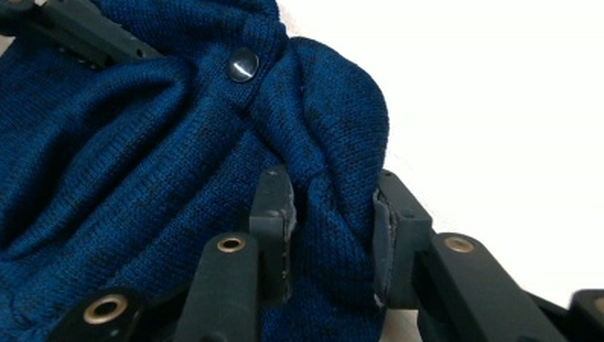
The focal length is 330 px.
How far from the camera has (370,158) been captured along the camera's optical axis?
0.09 meters

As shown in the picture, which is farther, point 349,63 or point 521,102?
point 521,102

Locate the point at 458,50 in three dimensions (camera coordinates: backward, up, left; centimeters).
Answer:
(-12.9, 4.7, -6.1)

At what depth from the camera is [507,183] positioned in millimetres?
115

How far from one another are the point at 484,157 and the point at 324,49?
6.9 centimetres

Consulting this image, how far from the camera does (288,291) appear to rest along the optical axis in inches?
3.08

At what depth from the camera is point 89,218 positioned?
3.70 inches

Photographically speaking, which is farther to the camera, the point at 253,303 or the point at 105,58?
the point at 105,58

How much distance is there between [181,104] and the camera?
0.10m

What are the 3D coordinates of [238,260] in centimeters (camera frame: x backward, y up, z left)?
(-6.5, -1.8, 1.3)

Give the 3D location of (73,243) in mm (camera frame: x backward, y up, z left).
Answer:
(-91, -21, 64)

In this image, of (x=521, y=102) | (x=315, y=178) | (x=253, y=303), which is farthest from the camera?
(x=521, y=102)

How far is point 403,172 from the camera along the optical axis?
12.2 centimetres

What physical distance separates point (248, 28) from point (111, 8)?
4.3cm

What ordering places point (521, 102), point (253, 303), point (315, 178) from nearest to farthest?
point (253, 303)
point (315, 178)
point (521, 102)

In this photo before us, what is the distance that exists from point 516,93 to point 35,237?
16.6 cm

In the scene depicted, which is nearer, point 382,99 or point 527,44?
point 382,99

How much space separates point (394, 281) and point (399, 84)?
8.2 centimetres

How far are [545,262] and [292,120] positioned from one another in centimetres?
9.2

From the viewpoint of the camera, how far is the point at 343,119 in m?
0.09

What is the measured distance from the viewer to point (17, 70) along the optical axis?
115mm

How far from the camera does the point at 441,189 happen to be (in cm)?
11.8
